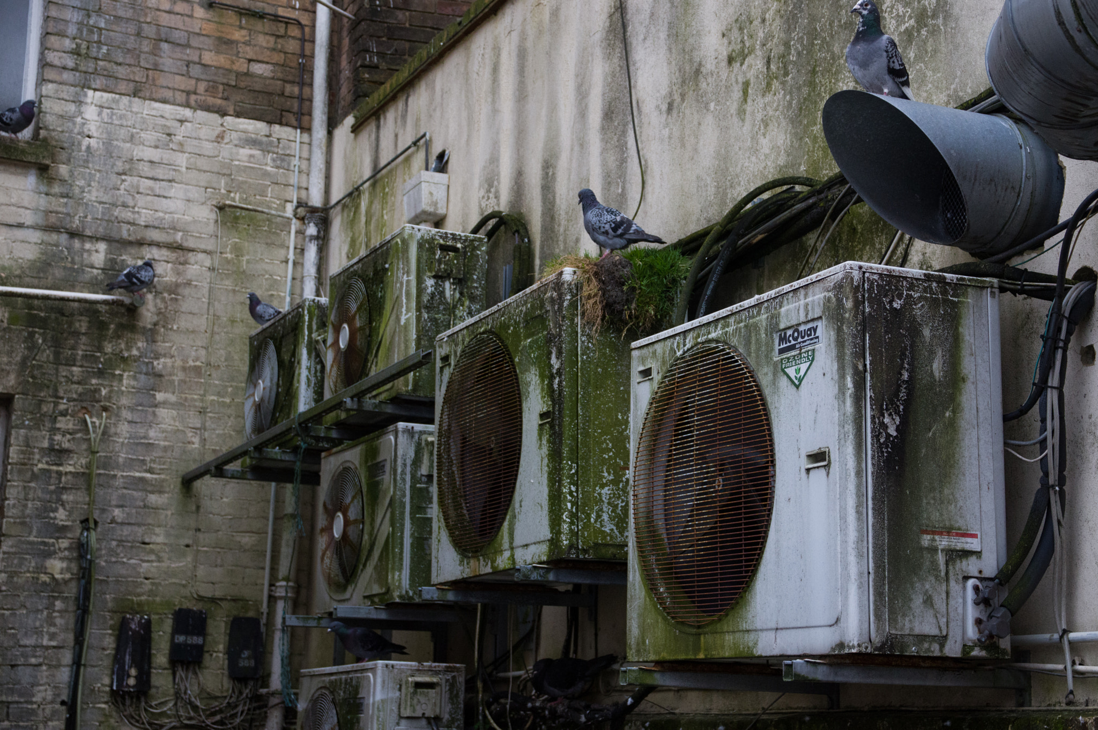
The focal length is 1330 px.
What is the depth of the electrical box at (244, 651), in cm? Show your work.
Edges: (246, 616), (246, 678)
True size ≈ 33.7 cm
Size in pixels = 678 - 616 = 62 px
Depth = focal length · true size / size in pixels = 1330 · 33.7 / 62 = 722.9 cm
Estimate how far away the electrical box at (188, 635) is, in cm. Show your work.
Edges: (191, 608), (185, 662)
True size ≈ 28.9 cm
Size in pixels = √((191 - 185)² + (662 - 608)²) = 54 px
Depth = focal length · true size / size in pixels = 1330 · 28.9 / 54 = 711.8 cm
